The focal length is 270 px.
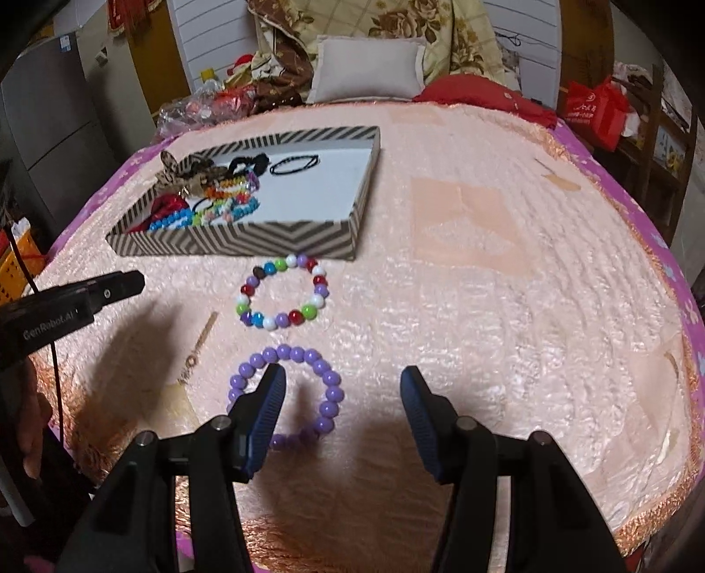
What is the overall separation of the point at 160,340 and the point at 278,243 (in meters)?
0.125

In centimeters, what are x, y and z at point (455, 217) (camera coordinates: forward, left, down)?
(22.4, -10.7, -7.8)

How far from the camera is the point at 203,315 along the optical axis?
7.50 inches

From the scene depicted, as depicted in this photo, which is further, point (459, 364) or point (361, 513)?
point (459, 364)

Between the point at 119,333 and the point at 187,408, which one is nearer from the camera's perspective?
the point at 187,408

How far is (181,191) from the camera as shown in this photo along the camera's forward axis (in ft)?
1.059

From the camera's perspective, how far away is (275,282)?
0.201 metres

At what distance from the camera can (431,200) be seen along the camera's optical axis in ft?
0.799

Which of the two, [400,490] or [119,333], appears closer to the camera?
[400,490]

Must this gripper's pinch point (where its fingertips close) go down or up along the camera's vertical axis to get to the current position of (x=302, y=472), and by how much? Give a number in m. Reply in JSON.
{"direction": "down", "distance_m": 0.052}

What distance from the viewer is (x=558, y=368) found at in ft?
0.421

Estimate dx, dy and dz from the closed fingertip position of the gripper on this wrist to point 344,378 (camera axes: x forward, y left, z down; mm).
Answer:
(19, -1, 7)

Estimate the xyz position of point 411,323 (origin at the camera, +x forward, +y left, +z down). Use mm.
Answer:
(165, -45, 14)

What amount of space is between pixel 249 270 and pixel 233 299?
0.030 metres

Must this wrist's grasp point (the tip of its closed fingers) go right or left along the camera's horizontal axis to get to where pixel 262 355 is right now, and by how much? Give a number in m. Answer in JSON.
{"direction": "left", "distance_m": 0.049}

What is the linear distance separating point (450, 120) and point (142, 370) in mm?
598

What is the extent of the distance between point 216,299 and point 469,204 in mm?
249

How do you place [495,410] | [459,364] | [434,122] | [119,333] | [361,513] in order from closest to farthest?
[361,513]
[495,410]
[459,364]
[119,333]
[434,122]

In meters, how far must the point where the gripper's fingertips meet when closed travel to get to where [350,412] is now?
0.025

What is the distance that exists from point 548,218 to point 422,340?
0.702 feet

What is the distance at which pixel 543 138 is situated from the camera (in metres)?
0.323

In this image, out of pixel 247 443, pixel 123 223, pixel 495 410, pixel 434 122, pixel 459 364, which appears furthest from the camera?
pixel 434 122

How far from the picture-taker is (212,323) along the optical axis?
0.607 ft

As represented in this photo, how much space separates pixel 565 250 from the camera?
18.7cm

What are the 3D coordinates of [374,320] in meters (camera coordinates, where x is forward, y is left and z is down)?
(0.170, -0.022, 0.012)

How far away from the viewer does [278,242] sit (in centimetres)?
19.9

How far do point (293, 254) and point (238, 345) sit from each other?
0.271 ft
